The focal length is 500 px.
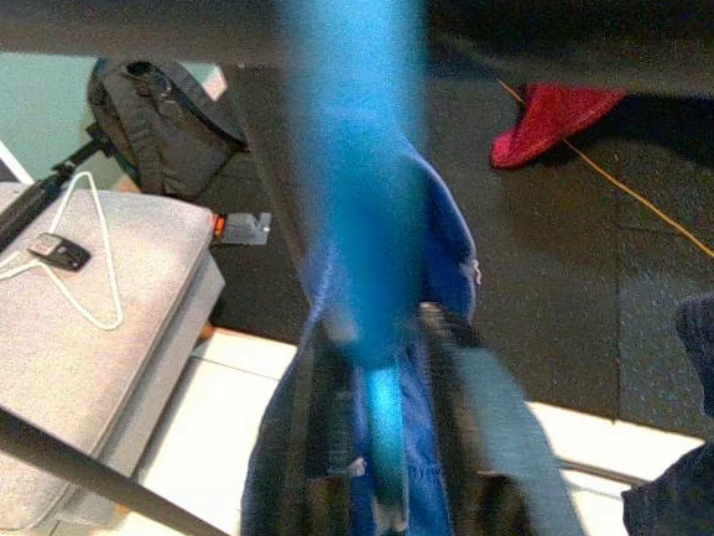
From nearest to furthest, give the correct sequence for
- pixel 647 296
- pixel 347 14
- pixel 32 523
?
pixel 347 14 → pixel 32 523 → pixel 647 296

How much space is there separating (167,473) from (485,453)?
1036 mm

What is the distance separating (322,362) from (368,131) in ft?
0.13

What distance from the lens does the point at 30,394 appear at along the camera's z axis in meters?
0.67

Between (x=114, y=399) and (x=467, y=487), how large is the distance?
2.386ft

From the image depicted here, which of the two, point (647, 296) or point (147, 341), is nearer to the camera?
point (147, 341)

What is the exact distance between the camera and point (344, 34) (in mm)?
60

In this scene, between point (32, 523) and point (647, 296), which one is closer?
point (32, 523)

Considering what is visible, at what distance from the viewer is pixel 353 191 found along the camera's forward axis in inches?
2.64

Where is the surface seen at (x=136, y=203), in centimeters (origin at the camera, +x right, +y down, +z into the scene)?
(-39.9, -11.7, 89.2)

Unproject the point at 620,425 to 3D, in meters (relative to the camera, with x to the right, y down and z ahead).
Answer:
(0.473, 0.282, 0.920)

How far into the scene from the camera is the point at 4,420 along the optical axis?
234mm

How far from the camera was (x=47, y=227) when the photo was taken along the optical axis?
86.7cm

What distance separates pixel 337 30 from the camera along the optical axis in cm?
6.0

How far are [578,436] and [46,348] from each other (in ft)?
2.93

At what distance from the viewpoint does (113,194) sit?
0.92 m

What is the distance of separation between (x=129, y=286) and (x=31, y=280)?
0.564 feet

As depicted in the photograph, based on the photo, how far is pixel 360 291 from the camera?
0.08 metres

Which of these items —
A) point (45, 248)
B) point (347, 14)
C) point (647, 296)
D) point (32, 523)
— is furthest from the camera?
point (647, 296)

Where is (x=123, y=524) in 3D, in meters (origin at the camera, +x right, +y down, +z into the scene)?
(-0.427, 0.467, 0.913)

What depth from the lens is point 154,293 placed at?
77.3 cm

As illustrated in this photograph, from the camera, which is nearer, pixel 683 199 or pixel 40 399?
pixel 40 399

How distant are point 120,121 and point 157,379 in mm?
717
